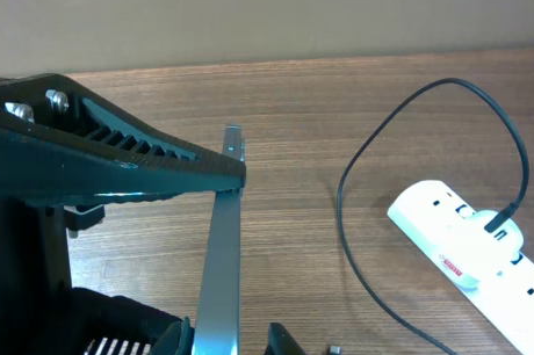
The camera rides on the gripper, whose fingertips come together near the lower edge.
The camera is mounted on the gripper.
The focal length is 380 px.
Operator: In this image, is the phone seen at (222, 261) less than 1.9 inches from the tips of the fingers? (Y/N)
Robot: Y
